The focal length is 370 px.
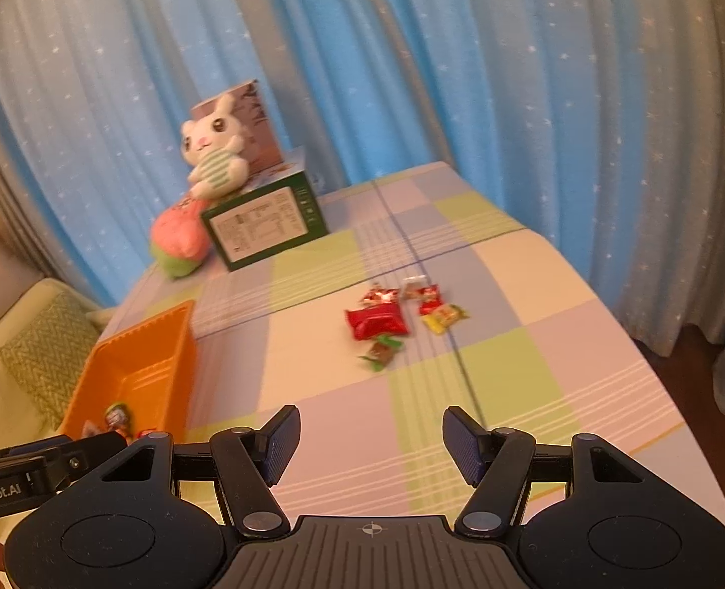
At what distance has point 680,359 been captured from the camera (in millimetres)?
962

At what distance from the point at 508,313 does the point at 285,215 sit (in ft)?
1.347

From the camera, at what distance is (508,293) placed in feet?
1.331

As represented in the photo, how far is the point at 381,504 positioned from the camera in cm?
26.0

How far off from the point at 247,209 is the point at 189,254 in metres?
0.154

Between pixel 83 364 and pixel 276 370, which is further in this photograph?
pixel 83 364

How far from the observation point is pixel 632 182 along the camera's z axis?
0.793 meters

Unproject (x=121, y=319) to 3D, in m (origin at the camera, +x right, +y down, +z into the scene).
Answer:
(-0.519, 0.042, 0.688)

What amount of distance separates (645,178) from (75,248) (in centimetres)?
200.3

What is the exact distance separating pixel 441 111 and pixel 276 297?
1.881 feet

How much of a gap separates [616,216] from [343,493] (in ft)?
3.341

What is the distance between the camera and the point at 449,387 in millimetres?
333

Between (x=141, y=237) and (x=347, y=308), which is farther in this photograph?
(x=141, y=237)

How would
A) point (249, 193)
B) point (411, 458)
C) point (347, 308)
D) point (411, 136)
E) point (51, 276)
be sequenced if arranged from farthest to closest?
1. point (51, 276)
2. point (411, 136)
3. point (249, 193)
4. point (347, 308)
5. point (411, 458)

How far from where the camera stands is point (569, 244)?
94.7cm

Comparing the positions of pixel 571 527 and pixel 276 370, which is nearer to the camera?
pixel 571 527

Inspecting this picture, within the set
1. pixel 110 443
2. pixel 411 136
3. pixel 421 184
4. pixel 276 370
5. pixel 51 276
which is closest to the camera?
pixel 110 443

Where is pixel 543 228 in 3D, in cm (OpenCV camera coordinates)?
(47.2, -17.9, 89.6)

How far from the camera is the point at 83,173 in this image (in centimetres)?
101.0

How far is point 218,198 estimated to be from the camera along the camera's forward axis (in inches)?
24.92

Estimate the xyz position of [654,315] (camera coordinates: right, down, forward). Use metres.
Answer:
(0.968, 0.046, 0.970)

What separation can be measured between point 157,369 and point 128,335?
0.071 meters

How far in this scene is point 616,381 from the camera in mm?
270
